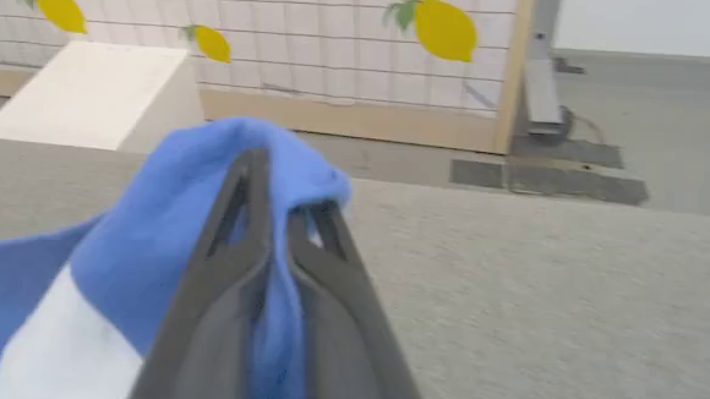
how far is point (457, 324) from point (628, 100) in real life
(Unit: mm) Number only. 865
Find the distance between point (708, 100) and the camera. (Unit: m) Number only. 1.028
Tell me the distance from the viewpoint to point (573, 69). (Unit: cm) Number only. 105.9
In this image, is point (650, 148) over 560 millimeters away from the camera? yes
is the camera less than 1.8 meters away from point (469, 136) yes
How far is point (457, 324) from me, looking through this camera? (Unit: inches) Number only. 11.7
